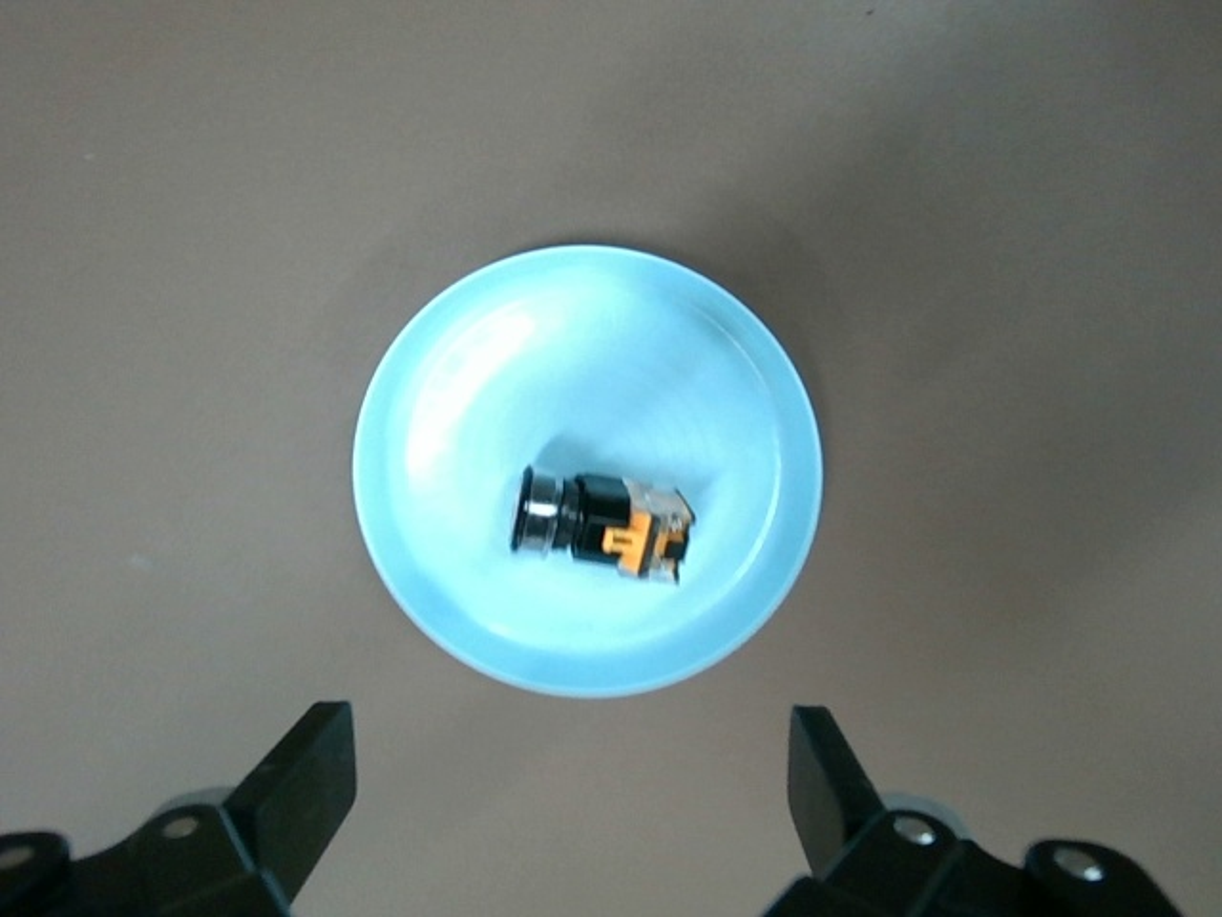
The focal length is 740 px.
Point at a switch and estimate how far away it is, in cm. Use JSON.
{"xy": [602, 526], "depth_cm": 27.5}
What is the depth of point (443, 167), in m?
0.278
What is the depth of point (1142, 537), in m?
0.318
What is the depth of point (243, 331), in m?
0.294
